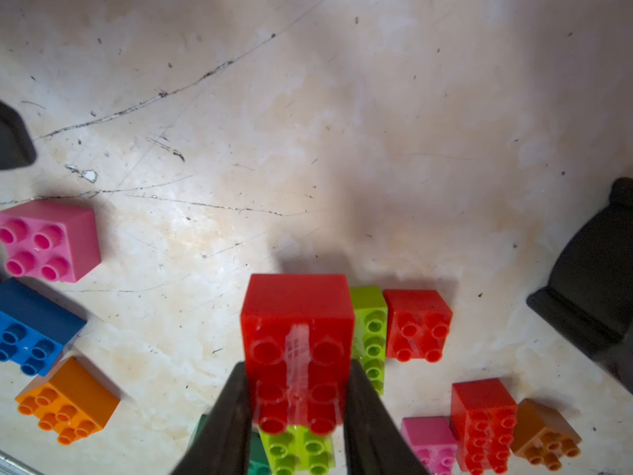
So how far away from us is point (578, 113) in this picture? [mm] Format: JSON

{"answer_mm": 134}

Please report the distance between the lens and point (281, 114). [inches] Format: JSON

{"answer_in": 4.9}

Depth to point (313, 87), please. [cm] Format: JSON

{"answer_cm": 12.0}

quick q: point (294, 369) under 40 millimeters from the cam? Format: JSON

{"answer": false}

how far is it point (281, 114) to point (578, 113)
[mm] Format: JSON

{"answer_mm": 138}

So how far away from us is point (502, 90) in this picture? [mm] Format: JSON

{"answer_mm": 127}

